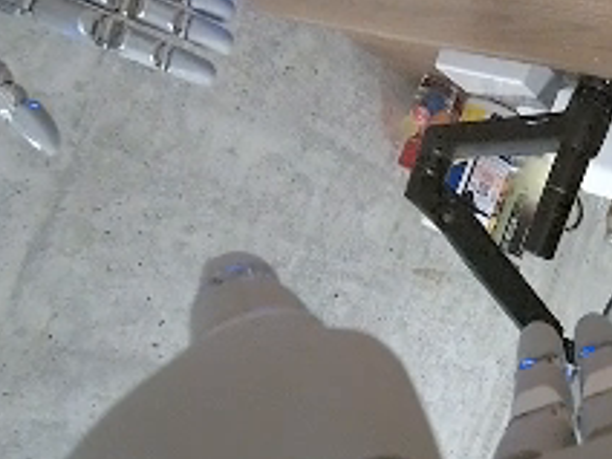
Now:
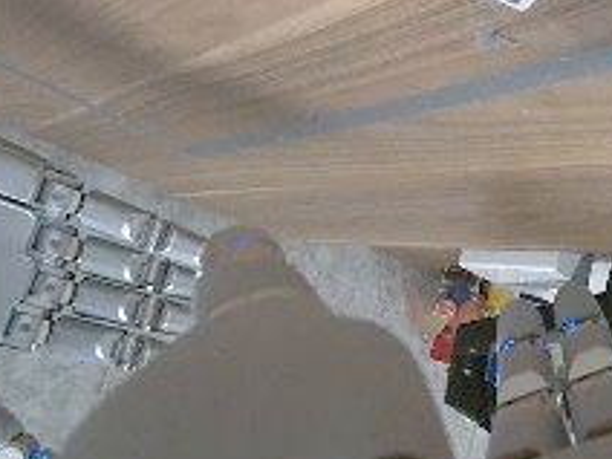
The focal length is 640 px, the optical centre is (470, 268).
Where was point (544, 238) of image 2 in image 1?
[515, 45]
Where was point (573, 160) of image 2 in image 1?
out of view
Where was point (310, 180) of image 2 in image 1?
out of view
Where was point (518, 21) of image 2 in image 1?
out of view
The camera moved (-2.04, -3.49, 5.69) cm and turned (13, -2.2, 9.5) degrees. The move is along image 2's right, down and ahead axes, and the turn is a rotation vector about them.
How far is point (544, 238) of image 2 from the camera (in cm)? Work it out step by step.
Match in image 1: (515, 45)
Lens distortion: small, but non-square pixels can throw off triangulation
Depth by eye ≈ 56.7 cm
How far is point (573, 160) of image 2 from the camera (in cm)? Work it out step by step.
Match in image 1: out of view, so can't triangulate
Depth by eye ≈ 39.2 cm
